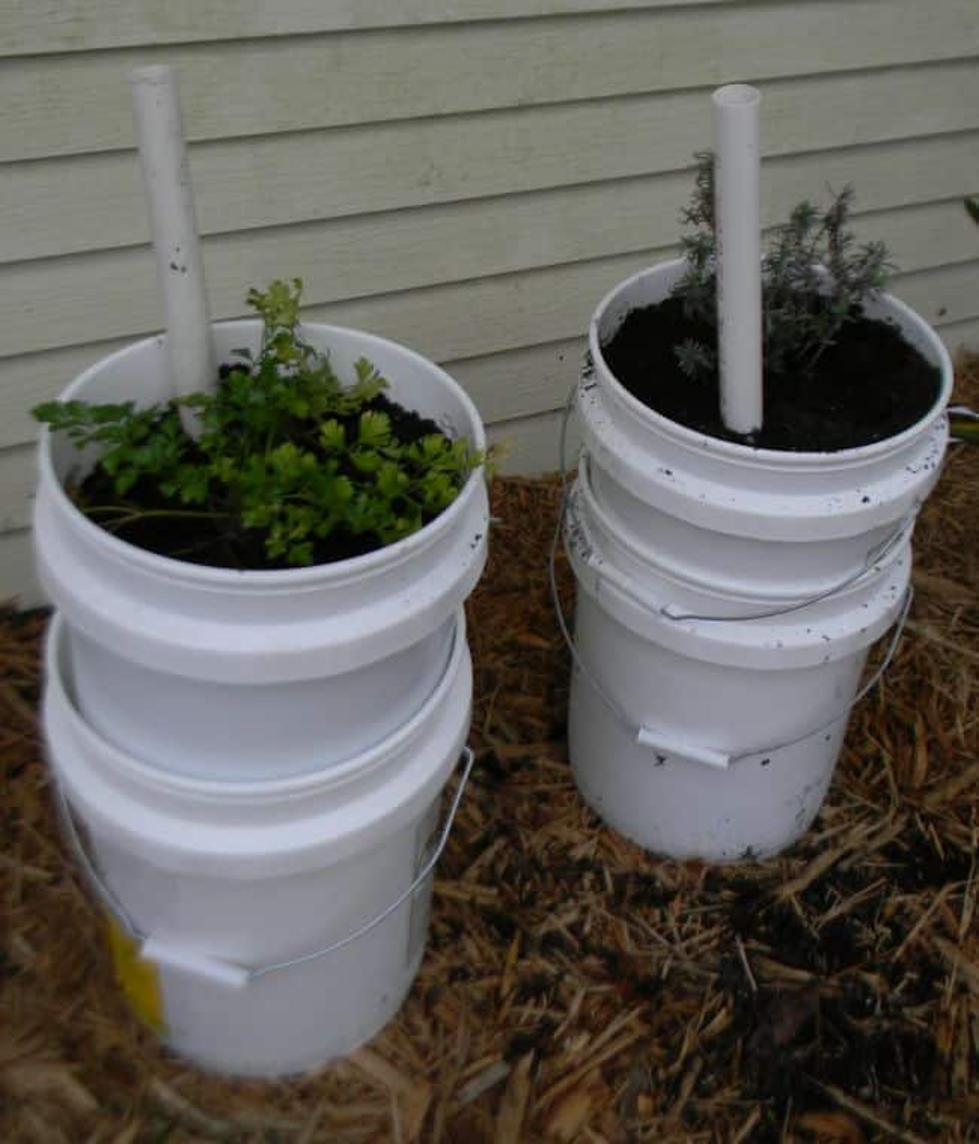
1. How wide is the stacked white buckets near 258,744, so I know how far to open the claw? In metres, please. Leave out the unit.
0.29
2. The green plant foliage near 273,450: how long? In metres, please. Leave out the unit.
0.32
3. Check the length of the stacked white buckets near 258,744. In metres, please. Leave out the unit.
0.53
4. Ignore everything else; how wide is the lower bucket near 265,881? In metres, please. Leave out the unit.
0.26
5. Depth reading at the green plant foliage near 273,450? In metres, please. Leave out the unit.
1.33
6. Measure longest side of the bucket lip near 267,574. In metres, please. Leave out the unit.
0.28
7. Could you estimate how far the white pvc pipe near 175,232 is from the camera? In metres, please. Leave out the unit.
1.31
